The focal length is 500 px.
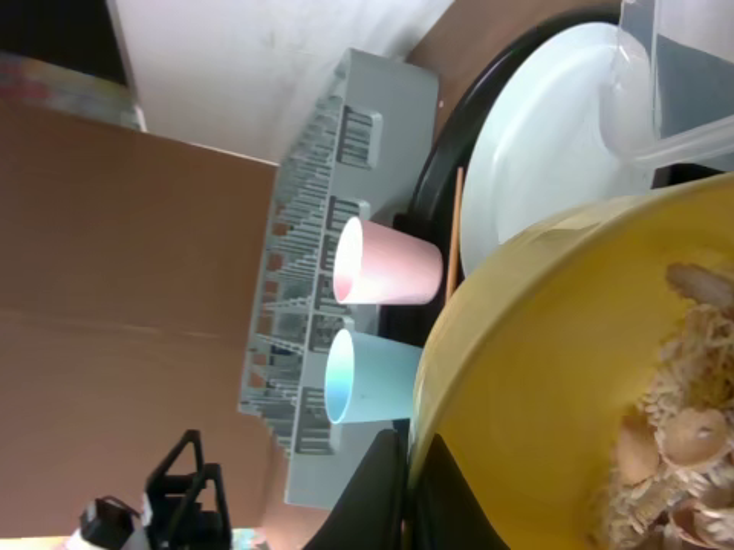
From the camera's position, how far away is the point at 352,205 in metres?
0.51

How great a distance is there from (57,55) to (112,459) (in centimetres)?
76.5

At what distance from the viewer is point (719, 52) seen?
15.0 centimetres

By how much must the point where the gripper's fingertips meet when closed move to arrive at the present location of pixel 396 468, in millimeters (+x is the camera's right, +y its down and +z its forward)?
(-3, -5, -18)

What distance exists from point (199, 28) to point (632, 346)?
0.74 metres

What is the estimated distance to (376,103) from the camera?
52.3 centimetres

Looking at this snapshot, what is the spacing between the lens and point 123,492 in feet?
3.38

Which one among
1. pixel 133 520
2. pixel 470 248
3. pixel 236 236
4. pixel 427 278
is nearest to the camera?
pixel 470 248

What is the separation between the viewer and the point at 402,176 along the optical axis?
20.53 inches

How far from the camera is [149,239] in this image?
1.09 meters

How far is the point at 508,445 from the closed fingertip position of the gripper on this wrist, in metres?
0.05

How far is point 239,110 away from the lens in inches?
36.76

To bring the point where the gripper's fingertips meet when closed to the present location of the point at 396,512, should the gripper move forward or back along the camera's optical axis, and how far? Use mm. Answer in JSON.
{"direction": "back", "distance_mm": 30}

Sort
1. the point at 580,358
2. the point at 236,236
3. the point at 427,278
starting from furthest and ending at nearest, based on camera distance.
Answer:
the point at 236,236 > the point at 427,278 > the point at 580,358

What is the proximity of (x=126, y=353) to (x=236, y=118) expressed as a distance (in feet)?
1.73

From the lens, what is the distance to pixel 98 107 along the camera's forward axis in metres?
1.07

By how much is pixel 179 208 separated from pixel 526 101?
0.92 metres

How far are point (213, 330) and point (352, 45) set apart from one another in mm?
695

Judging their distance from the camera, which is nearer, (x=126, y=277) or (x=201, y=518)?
(x=201, y=518)

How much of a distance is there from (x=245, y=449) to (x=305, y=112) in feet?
2.37

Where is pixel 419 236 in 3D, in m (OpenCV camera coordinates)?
(0.054, -0.039, 0.499)

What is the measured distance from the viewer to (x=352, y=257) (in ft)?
1.53

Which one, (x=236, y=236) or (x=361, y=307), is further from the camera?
(x=236, y=236)

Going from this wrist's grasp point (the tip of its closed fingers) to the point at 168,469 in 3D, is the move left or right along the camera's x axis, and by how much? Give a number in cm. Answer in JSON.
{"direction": "left", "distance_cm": 24.4}

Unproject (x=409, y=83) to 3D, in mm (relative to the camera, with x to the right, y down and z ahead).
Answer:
(47, -208, 536)

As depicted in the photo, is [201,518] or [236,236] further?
[236,236]

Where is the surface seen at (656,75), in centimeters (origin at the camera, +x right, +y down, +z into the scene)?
(8.6, -5.9, 14.0)
